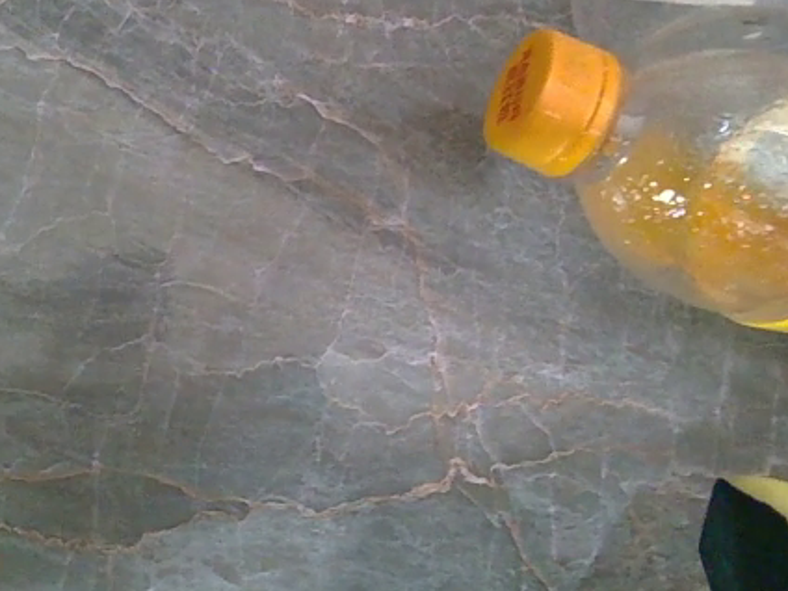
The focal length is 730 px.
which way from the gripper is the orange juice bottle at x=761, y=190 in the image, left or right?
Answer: Right
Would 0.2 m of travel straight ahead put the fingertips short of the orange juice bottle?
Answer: No
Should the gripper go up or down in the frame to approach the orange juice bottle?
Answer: Up
